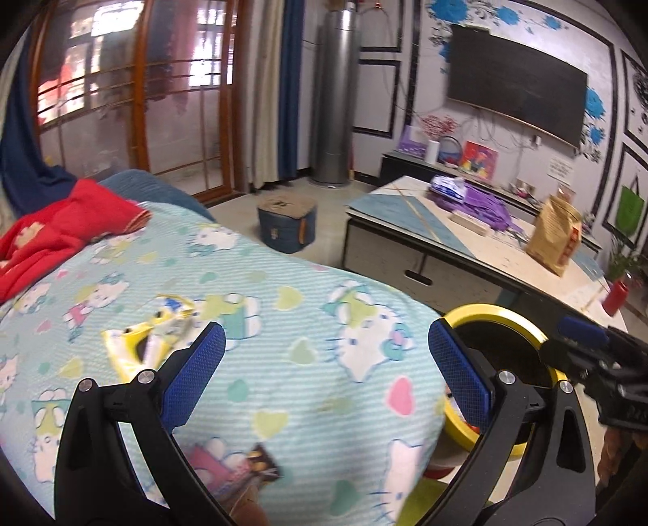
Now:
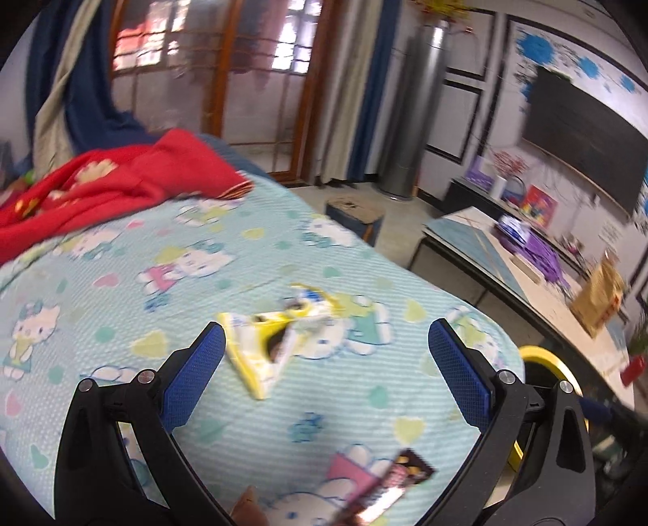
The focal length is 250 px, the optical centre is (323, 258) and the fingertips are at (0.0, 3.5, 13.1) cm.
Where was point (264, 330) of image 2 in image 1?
[131, 339]
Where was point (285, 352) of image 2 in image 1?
[148, 355]
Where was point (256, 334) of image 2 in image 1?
[125, 344]
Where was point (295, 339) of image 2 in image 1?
[159, 343]
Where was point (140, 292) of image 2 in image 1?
[65, 329]
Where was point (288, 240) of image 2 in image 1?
[176, 256]
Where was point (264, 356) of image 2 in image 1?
[137, 362]
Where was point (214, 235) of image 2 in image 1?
[118, 267]
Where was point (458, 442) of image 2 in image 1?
[328, 437]
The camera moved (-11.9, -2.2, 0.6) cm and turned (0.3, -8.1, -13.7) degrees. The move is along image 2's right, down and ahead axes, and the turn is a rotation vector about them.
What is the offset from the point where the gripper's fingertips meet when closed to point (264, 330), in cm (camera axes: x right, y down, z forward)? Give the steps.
Same point in image 1: (131, 339)
Lens distortion: too large to triangulate
Depth ~ 18.9 cm
Right of the camera ~ -4.7 cm
Down from the camera ~ 5.8 cm
From the fingertips = (right, down, depth) - fingertips = (-4.7, 5.8, 18.9) - (0.0, 3.5, 13.1) = (-4.7, 2.3, 5.8) cm
Is that point where the fingertips would close? no
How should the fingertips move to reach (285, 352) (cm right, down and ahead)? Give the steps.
Same point in image 1: (148, 355)
Lens distortion: too large to triangulate
Depth ~ 18.9 cm
Right of the camera ~ -3.1 cm
Down from the camera ~ 7.6 cm
From the fingertips = (right, down, depth) - fingertips = (-3.1, 7.6, 18.9) - (0.0, 3.5, 13.1) = (-3.1, 4.1, 5.8) cm
Is that point where the fingertips would close? no
